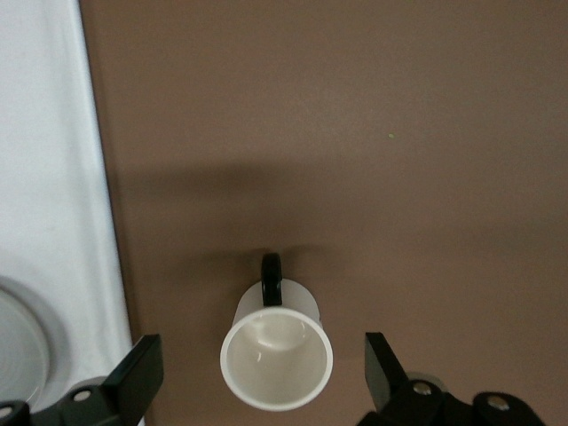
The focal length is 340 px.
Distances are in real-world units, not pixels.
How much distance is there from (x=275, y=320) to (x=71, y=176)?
0.258m

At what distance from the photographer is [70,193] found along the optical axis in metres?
0.349

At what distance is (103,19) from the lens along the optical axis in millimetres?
320

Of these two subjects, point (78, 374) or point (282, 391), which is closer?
point (282, 391)

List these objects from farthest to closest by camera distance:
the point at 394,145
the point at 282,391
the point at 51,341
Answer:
the point at 51,341, the point at 394,145, the point at 282,391

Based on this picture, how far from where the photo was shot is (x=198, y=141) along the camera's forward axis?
0.340 m

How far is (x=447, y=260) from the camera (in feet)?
1.186

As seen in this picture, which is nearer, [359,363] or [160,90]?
[160,90]

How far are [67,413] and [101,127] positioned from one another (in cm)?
30.6

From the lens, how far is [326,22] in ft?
1.050

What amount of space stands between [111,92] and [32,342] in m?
0.280

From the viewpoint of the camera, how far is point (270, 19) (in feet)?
1.049

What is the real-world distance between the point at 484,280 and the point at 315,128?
0.793 feet

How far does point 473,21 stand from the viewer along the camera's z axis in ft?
1.048

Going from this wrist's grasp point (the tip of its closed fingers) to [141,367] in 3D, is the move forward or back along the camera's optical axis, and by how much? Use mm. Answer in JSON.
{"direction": "back", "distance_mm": 36}

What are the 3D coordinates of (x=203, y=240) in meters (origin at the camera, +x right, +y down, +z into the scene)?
(-0.086, 0.028, 0.359)

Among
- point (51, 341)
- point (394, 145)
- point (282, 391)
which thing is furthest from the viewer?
point (51, 341)

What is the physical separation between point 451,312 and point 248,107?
0.305 metres

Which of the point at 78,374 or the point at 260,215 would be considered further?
the point at 78,374

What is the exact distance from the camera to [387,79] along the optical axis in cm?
32.9

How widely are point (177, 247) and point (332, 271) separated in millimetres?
165

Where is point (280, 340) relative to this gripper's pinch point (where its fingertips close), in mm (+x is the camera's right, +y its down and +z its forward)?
(4, 77, 209)

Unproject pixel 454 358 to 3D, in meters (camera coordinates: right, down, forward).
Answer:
(0.189, 0.161, 0.382)

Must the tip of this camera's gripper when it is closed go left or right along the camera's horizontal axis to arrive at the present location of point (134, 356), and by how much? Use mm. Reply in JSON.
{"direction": "left", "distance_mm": 46}

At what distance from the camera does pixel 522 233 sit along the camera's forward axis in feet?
1.168

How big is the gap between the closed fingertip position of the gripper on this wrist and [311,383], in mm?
176

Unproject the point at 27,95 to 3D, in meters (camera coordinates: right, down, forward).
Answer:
(-0.252, -0.116, 0.332)
